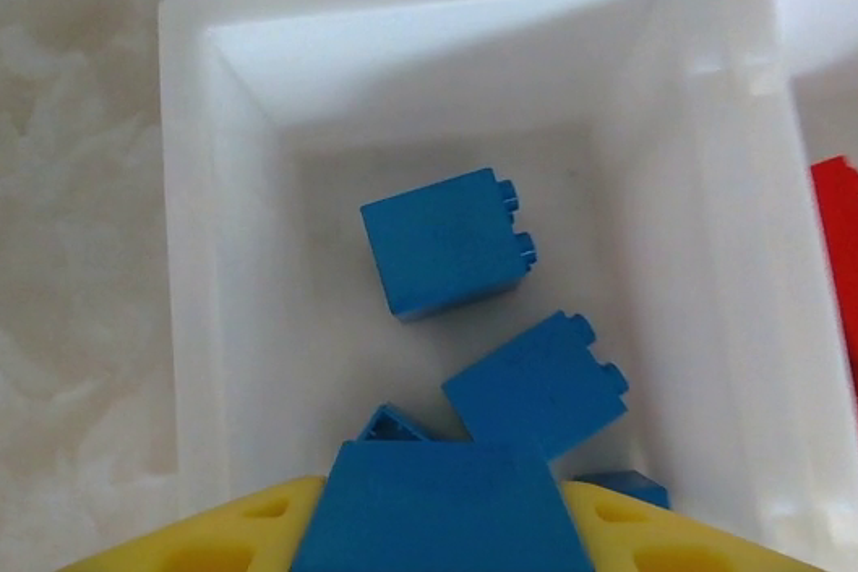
Operator: I need the width of the blue lego at [445, 245].
1. 38 mm
2. 72 mm
3. 138 mm
4. 20 mm
Robot: 1
Operator: Estimate, in the real 3D scene, the distance from the small blue studded plastic brick at [388, 426] to the blue lego at [445, 245].
1. 18 mm
2. 90 mm
3. 53 mm
4. 31 mm
Robot: 3
